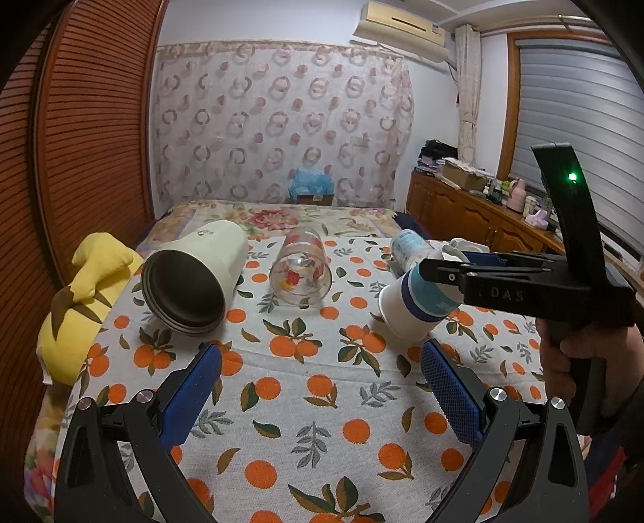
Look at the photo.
What is the distance between the camera and pixel 438,270? A rough figure will do. Answer: 0.17 metres
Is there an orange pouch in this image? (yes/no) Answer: No
Can you see an orange-print tablecloth? (yes/no) Answer: Yes
Give the pixel coordinates of a cream tumbler. Answer: 193,278
